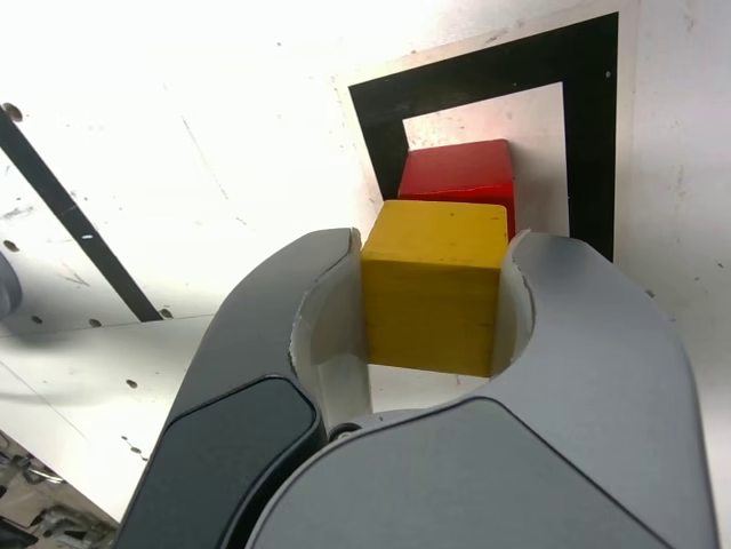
(1) How much further from the camera does the narrow black strip near column 69, row 212 appear to be than the red cube near column 457, row 181?
Solution: 9.3 centimeters
(2) How far apart are the narrow black strip near column 69, row 212 and the red cube near column 457, row 181 in real space, point to point?
Solution: 22.1 centimeters
(3) Tell me the distance from the viewpoint to point column 418, row 477.
Solution: 5.4 centimeters
(4) which is deeper point column 64, row 114 or point column 78, row 483
Solution: point column 78, row 483
(5) Estimate the depth separation of point column 74, row 506 relative to point column 575, row 184.
Solution: 222.3 centimeters
(6) Please tell me the depth of point column 346, row 25 as seen from the camera.
Solution: 16.6 centimeters
